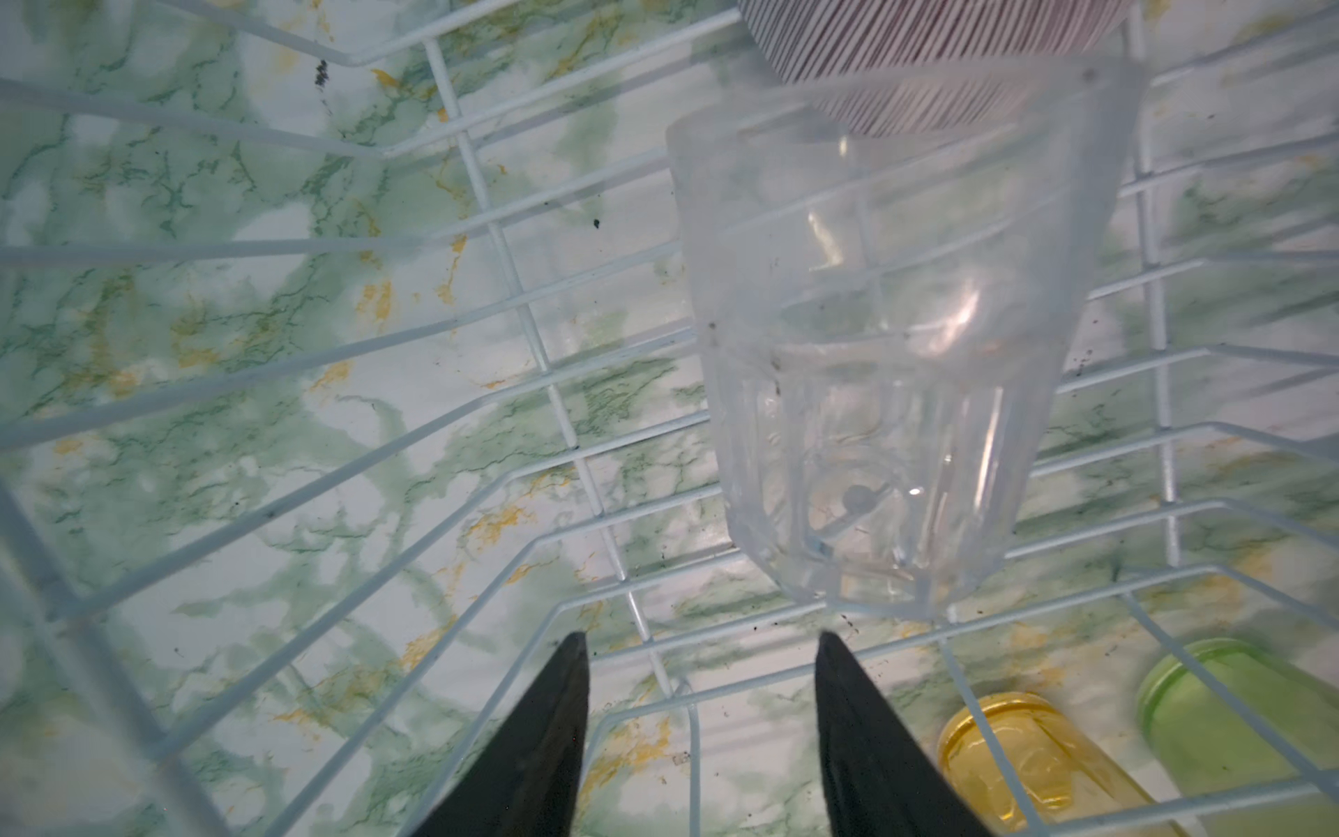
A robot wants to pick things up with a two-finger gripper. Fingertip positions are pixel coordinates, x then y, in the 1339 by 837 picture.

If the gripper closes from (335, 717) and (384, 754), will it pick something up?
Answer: Yes

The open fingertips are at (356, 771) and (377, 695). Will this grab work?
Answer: No

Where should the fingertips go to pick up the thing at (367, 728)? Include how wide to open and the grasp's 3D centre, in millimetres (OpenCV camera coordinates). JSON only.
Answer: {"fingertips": [[328, 710], [393, 759]], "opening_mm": 36, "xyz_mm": [-156, 150, 216]}

